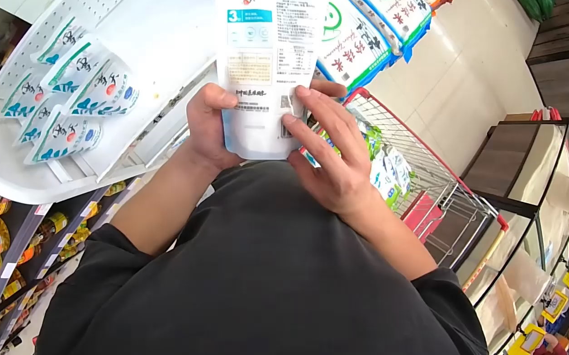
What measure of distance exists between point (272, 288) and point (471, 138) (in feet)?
7.521

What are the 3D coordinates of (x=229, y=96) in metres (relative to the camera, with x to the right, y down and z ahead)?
(-0.052, -0.079, 0.258)

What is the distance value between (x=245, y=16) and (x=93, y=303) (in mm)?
305

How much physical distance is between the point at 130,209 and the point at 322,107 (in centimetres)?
26.9

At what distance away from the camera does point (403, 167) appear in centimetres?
114.7

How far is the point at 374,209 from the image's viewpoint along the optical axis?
362 mm

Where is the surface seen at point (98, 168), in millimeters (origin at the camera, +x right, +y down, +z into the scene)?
(-384, -20, 484)

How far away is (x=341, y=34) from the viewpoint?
37.99 inches

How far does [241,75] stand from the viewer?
0.252 m

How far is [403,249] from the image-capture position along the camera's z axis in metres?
0.375

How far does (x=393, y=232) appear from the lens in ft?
1.217

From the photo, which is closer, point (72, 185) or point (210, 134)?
point (210, 134)

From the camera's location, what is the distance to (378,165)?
1.077 metres

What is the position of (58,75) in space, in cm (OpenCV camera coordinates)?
(-34.1, -16.4, 30.3)

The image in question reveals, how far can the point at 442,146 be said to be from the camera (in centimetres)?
179.5

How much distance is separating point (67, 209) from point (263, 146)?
1.003 m

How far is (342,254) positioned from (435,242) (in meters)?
0.930

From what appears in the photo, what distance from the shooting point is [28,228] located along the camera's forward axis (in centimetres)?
50.9

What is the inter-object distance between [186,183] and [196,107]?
0.104 metres
